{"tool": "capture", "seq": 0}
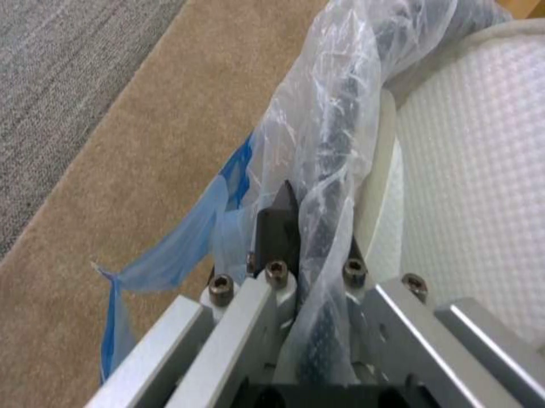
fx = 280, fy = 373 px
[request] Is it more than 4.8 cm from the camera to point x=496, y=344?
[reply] yes
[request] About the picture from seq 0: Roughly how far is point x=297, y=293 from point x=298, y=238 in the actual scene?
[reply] 1.7 cm
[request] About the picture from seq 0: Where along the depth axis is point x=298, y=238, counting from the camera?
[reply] 11.6 cm
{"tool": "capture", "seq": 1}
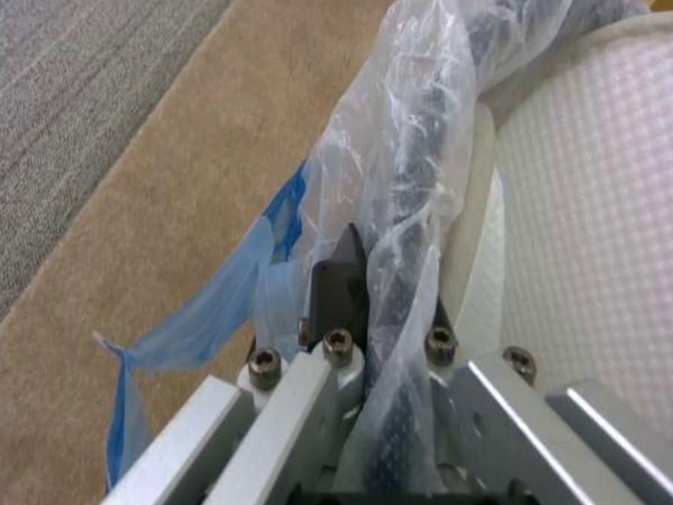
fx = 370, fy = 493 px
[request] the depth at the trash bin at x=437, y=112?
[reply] 11.8 cm
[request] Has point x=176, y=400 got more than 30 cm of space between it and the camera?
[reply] yes
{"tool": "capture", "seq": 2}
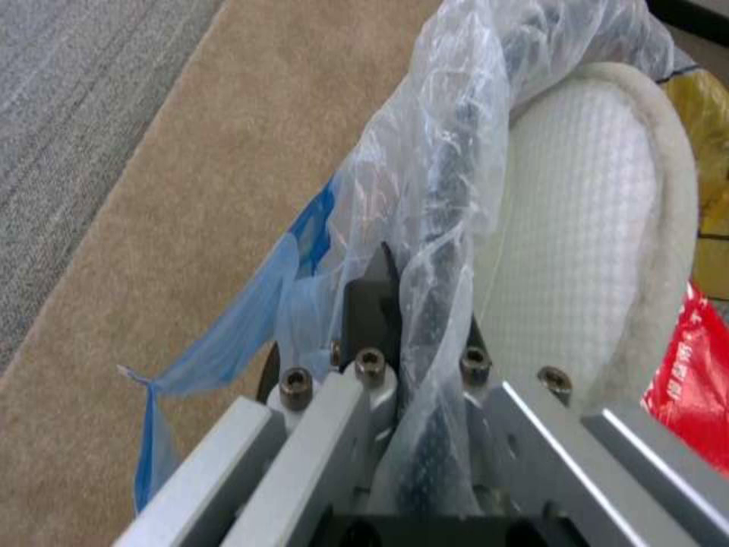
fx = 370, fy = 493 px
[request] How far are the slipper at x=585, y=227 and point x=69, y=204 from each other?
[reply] 53.4 cm
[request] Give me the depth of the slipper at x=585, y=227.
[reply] 13.0 cm
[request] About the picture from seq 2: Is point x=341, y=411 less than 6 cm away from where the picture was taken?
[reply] no
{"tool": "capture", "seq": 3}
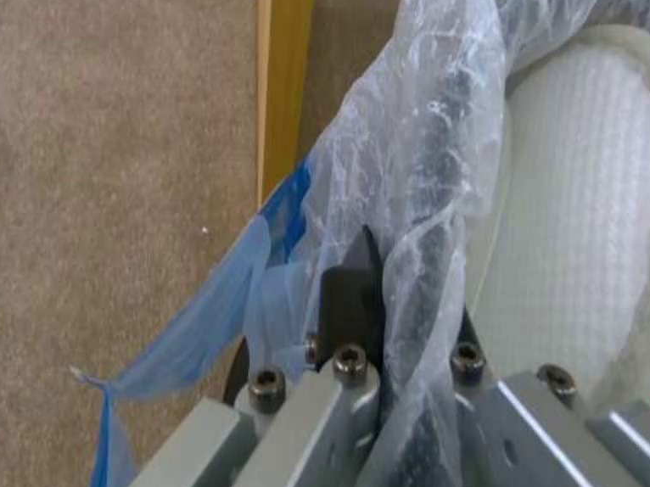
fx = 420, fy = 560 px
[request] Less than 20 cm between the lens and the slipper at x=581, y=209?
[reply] yes
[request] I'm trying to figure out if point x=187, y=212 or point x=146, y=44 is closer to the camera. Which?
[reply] point x=187, y=212
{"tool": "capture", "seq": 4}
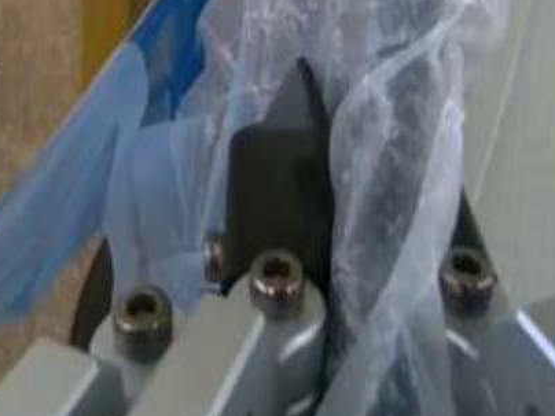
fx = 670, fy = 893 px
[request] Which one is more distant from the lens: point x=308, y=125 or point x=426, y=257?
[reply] point x=308, y=125
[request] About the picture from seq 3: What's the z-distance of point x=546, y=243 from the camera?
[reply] 13.6 cm
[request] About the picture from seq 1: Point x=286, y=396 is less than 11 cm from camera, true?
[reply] yes
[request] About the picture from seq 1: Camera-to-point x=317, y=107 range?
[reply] 60.6 cm
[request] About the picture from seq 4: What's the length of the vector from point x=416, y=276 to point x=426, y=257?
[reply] 0.3 cm
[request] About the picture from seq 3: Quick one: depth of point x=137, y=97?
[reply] 51.4 cm
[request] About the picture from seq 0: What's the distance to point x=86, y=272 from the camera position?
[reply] 34.2 cm
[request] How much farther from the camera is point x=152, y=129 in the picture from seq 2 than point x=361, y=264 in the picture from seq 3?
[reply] 37.9 cm
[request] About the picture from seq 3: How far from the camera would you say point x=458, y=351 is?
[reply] 10.4 cm
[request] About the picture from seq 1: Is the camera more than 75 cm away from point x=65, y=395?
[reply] no
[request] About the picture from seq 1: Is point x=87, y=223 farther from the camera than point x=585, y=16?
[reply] yes
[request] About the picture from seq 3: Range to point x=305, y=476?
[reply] 7.2 cm
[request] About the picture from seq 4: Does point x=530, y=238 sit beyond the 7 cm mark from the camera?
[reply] yes
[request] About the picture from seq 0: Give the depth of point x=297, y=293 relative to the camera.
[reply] 11.0 cm
